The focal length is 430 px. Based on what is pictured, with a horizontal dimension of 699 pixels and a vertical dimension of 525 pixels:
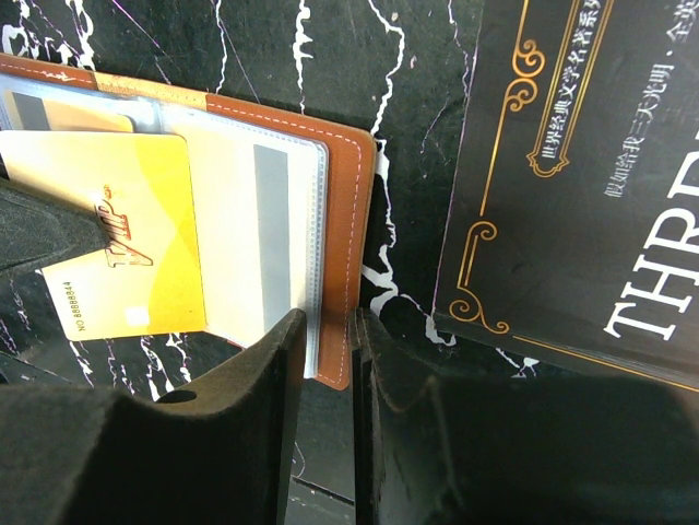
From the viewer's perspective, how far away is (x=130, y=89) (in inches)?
5.47

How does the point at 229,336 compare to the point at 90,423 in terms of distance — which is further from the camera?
the point at 229,336

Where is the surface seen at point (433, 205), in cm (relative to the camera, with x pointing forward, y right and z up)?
(12.0, 2.3, 1.7)

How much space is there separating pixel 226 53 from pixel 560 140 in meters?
0.094

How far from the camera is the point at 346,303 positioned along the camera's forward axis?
0.477ft

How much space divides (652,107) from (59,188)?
6.36 inches

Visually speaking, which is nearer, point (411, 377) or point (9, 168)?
point (411, 377)

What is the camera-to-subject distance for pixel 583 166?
0.298 ft

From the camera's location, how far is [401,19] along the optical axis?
10.1 centimetres

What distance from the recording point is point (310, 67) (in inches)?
4.55

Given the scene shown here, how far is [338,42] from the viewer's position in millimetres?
109

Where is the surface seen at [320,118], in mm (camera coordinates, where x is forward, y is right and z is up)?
(122, -8, 42)

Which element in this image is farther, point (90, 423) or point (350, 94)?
point (350, 94)

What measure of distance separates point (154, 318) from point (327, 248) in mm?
85

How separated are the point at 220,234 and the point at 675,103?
0.129 meters

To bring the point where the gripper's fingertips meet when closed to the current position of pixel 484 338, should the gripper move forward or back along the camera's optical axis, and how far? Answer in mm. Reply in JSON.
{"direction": "back", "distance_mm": 26}

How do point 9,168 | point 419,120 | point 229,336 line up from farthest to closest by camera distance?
point 229,336, point 9,168, point 419,120

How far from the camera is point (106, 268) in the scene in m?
0.156

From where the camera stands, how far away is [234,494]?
62 mm

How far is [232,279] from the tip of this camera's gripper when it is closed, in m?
0.039

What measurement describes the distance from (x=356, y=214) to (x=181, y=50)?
0.073 m

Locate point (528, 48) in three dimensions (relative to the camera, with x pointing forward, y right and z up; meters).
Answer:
(0.084, 0.035, 0.043)

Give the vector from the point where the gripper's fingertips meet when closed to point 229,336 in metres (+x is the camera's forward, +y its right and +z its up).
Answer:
(0.028, -0.042, -0.012)

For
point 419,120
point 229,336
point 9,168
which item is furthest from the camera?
point 229,336

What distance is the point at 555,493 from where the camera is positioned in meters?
0.029

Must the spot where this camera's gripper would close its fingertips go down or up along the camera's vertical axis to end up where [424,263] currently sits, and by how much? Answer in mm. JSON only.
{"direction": "up", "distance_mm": 18}
